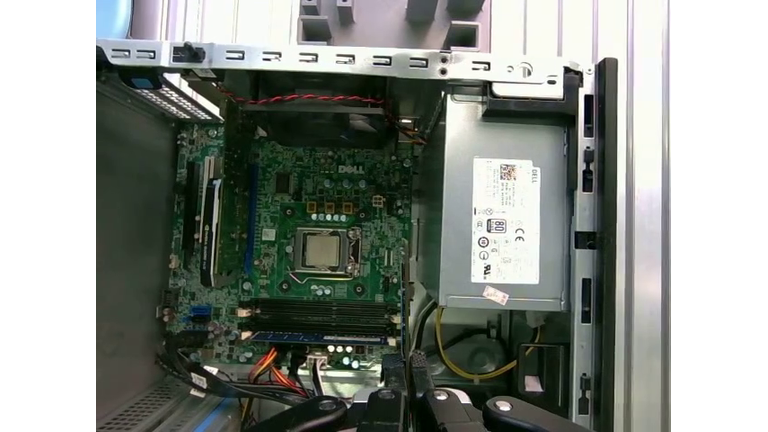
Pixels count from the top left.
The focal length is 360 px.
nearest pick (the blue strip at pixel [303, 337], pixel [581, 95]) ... pixel [581, 95]
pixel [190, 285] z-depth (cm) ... 36
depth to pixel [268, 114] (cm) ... 24
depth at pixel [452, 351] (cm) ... 37
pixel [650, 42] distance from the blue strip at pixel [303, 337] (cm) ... 49
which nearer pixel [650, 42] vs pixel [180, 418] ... pixel [180, 418]
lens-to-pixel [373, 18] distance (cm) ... 38
